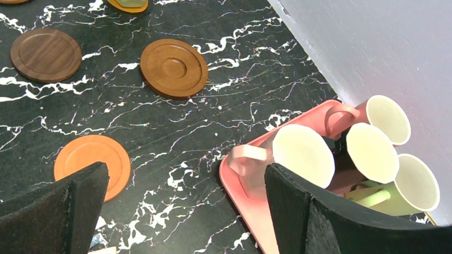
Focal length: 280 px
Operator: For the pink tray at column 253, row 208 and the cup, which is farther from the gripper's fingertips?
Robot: the pink tray
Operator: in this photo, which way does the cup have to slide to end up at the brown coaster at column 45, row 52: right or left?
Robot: left
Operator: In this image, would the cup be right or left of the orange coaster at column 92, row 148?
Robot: right
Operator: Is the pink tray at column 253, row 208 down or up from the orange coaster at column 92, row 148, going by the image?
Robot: down
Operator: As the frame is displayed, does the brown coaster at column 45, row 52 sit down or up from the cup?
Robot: up
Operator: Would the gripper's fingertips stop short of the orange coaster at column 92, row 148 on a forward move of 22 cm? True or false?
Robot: false
